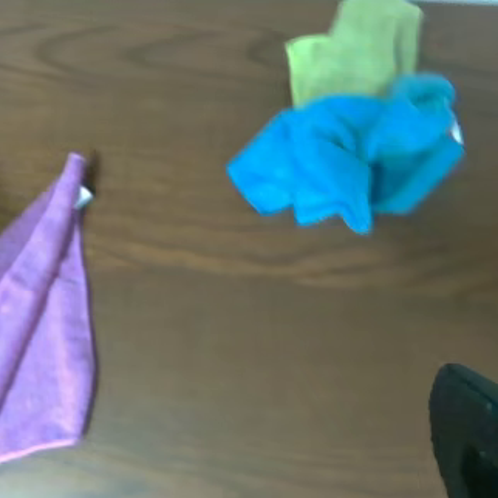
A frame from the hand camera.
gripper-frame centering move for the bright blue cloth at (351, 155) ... 138 mm to the right, then 59 mm down
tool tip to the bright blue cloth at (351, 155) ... 382 mm
